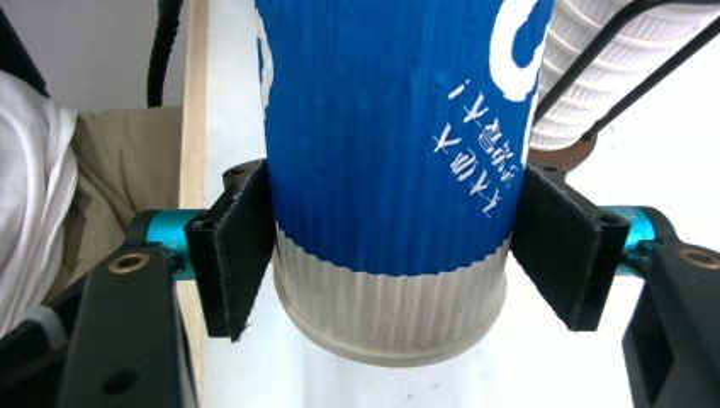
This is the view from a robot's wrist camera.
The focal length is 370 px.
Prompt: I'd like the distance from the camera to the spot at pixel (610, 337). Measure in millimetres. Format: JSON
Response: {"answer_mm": 206}

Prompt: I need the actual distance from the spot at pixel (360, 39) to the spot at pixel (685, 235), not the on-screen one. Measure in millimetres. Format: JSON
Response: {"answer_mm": 289}

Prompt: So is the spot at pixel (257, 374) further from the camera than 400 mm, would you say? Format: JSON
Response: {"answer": false}

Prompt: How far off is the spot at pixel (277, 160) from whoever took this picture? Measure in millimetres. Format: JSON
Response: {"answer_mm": 83}

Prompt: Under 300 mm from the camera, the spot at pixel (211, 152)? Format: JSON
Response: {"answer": true}

